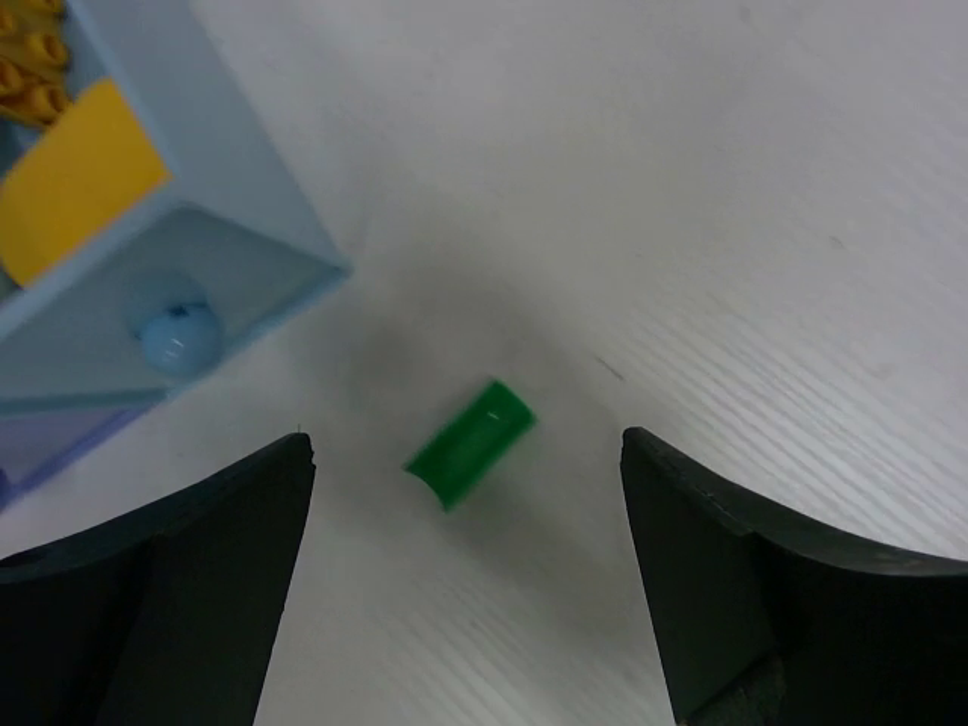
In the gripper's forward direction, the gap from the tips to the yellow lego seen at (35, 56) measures 10 cm.
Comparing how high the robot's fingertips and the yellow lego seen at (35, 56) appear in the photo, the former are lower.
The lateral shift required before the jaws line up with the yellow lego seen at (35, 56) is 13 cm to the left.
